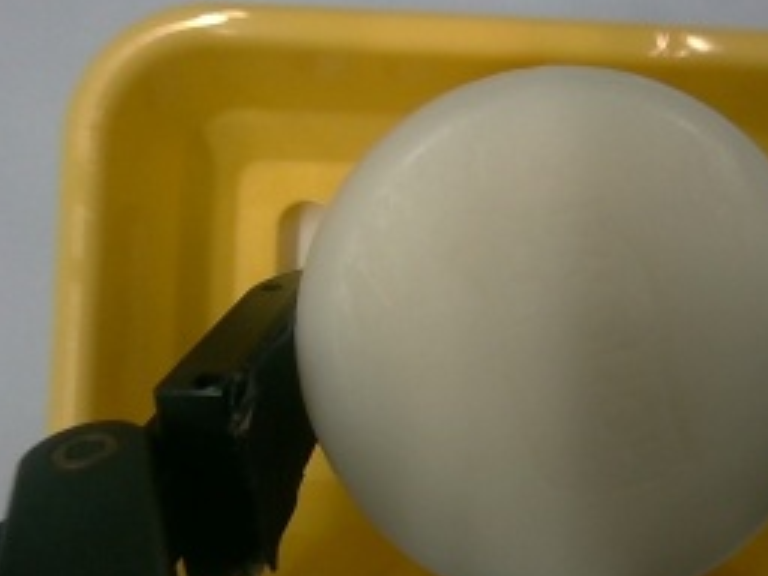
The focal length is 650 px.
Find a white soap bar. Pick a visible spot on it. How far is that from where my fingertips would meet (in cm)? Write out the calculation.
Where the fingertips would meet: at (530, 319), depth ≈ 11.2 cm
White soap bar: at (565, 310), depth ≈ 6.6 cm
Forward = object depth − fingertip depth = 6.6 − 11.2 = -4.6 cm
Right of the fingertips ≈ 0.0 cm
Down from the fingertips ≈ -0.4 cm
Straight-line distance = √(forward² + right² + down²) = √((-4.6)² + 0.0² + (-0.4)²) = 4.6 cm
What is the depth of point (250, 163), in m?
0.12
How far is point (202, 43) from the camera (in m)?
0.09
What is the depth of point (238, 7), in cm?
9.4
